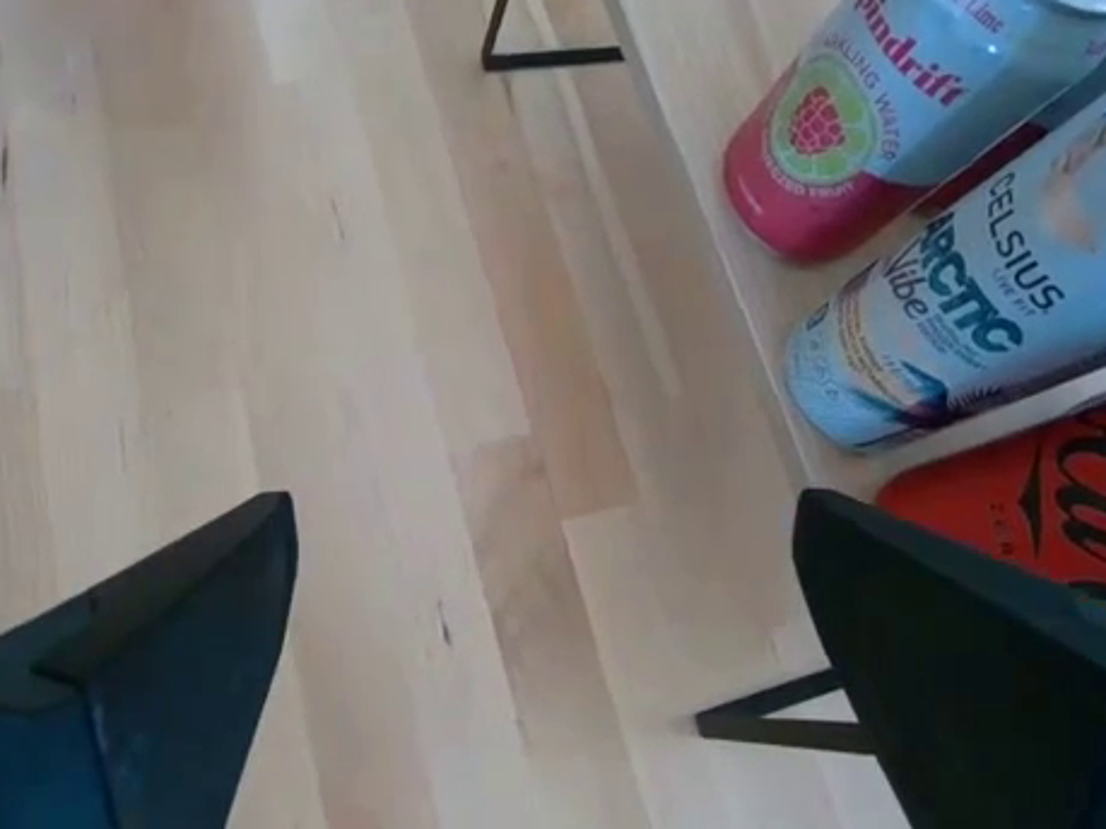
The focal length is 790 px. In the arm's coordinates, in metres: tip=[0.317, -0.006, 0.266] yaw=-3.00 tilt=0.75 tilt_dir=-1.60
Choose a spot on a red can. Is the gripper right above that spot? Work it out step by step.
Red can: pixel (1095, 500)
Spot straight below the gripper: (397, 654)
Error right in the image ~ 0.147 m
Error up in the image ~ 0.024 m
Image right, in the arm's axes = (cos(yaw), sin(yaw)) = (cos(-3.00), sin(-3.00)) = (-0.990, -0.141)
Image up, in the arm's axes = (-sin(yaw), cos(yaw)) = (0.141, -0.990)
Move = error right * image right + error up * image up = 0.147 * (-0.990, -0.141) + 0.024 * (0.141, -0.990) = (-0.142, -0.044) m
New position = tip + move = (0.317, -0.006) + (-0.142, -0.044) = (0.175, -0.050) m
Distance to move = sqrt((-0.142)**2 + (-0.044)**2) = 0.149 m
Lined up (within 0.02 m)? 0.149 >= 0.02, so no
